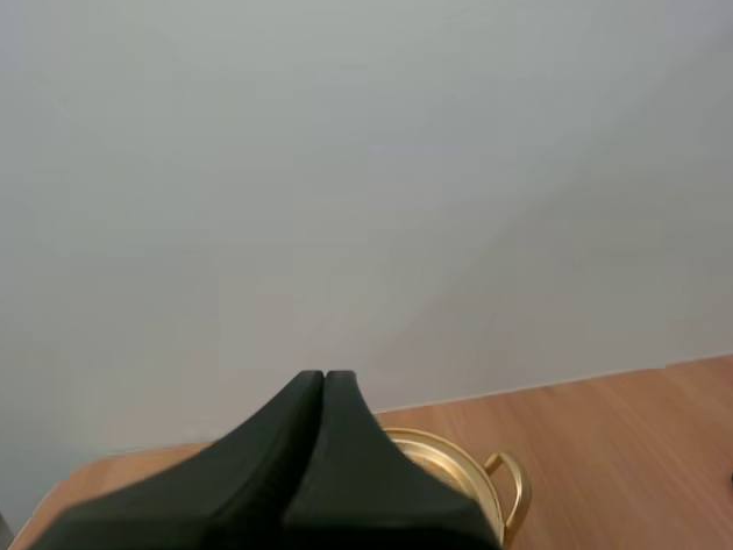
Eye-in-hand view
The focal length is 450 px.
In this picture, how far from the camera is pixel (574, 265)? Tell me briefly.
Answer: Pixel (574, 265) sits 458 mm from the camera.
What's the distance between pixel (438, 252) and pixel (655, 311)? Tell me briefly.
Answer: The segment joining pixel (438, 252) and pixel (655, 311) has a length of 259 mm.
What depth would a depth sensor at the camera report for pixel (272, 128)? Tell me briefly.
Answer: The camera is separated from pixel (272, 128) by 383 mm.
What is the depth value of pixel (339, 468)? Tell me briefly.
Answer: Looking through the camera, pixel (339, 468) is about 67 mm away.
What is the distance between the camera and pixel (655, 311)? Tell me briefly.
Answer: Pixel (655, 311) has a depth from the camera of 486 mm.
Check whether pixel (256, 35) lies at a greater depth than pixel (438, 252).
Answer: No
